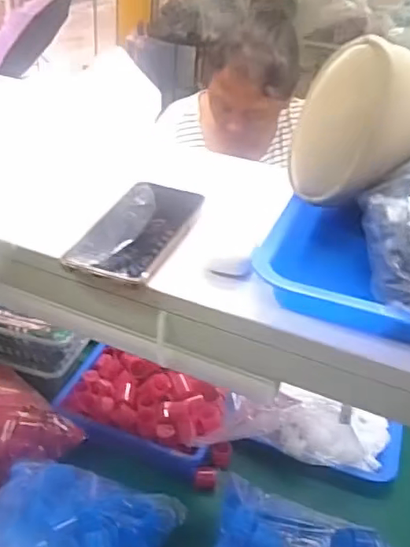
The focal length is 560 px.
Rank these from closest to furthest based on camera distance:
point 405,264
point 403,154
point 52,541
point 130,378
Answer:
point 405,264, point 403,154, point 52,541, point 130,378

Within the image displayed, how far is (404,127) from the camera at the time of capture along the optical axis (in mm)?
504

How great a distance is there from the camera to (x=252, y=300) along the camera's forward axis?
46.1 centimetres

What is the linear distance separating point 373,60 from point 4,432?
597 millimetres

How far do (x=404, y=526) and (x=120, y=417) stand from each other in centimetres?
43.4

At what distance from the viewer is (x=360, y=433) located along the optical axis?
2.937ft

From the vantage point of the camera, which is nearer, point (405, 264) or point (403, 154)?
point (405, 264)

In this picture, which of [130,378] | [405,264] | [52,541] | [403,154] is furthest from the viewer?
[130,378]

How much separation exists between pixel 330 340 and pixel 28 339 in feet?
1.860

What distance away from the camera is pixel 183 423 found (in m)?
0.790

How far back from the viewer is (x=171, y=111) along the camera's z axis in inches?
52.02

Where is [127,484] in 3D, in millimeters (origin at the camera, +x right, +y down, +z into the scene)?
(-119, 323, 812)

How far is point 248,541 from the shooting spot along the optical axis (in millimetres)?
621

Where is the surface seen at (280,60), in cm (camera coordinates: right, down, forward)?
(13.4, -38.9, 113.1)

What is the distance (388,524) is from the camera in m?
0.806

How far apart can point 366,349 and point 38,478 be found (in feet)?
1.407

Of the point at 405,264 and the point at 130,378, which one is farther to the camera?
the point at 130,378

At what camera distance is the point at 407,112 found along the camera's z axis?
0.500 meters

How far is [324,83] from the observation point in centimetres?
50.9

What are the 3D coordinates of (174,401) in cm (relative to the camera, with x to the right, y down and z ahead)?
(-4.7, 19.2, 81.5)

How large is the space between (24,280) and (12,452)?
0.343m

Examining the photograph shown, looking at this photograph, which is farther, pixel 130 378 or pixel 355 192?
pixel 130 378

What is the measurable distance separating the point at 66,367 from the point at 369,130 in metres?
0.608
